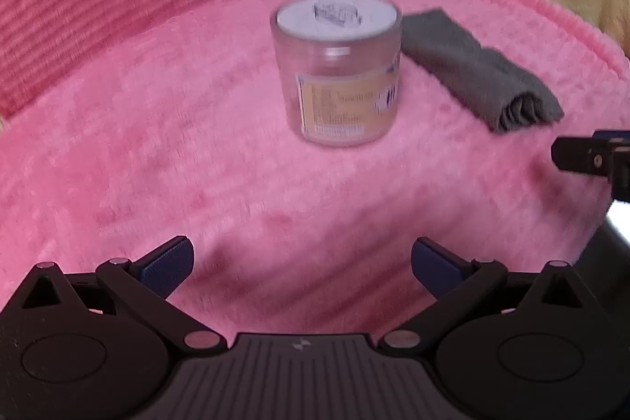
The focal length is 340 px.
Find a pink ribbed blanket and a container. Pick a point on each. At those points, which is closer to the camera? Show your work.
Pink ribbed blanket: at (139, 137), depth ≈ 27.4 cm
Container: at (337, 43), depth ≈ 18.6 cm
Comparison: 18.6 < 27.4
Closer to the camera: container
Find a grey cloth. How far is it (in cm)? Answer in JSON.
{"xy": [506, 96], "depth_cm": 20.4}
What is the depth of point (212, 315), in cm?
16.8
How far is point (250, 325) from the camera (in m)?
0.163
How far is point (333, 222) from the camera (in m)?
0.197
